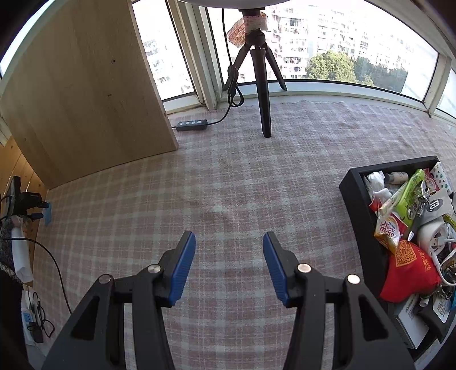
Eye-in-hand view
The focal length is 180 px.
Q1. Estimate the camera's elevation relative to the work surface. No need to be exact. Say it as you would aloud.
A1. Twenty-two centimetres

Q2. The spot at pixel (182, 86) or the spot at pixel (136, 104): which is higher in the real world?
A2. The spot at pixel (136, 104)

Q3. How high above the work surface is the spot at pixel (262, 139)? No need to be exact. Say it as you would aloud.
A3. Zero centimetres

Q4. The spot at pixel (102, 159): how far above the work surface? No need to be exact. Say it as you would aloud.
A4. Three centimetres

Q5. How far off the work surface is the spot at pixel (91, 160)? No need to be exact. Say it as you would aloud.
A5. Three centimetres

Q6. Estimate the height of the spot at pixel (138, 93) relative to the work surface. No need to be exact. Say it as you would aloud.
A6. Thirteen centimetres

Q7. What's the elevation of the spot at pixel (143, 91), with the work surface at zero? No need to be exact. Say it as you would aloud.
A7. Thirteen centimetres

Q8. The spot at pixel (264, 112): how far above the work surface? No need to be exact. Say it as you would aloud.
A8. Four centimetres

